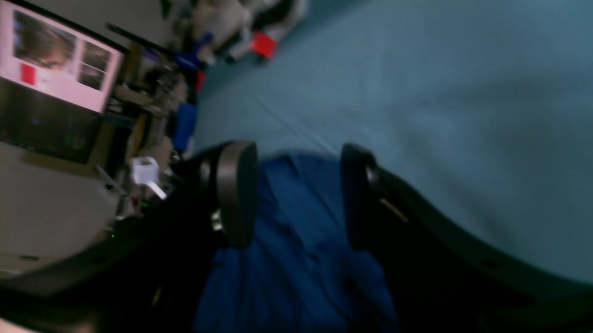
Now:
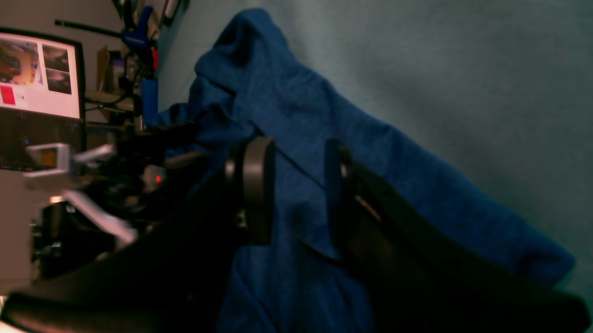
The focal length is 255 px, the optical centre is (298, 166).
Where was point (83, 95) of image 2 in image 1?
[112, 95]
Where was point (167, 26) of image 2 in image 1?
[227, 63]
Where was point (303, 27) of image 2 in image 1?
hidden
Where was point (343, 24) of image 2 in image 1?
hidden
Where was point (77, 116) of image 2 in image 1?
[99, 111]
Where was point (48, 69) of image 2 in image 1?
[83, 63]
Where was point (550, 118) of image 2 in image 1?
out of view
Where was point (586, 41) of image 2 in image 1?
out of view
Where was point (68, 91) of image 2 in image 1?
[98, 88]
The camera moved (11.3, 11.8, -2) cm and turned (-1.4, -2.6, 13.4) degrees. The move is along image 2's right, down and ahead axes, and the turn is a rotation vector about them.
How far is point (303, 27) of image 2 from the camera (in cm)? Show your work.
Same point in image 1: hidden, so can't triangulate
Depth by eye ≈ 19.0 cm
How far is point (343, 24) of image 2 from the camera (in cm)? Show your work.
Same point in image 1: hidden, so can't triangulate
Depth by eye ≈ 16.0 cm
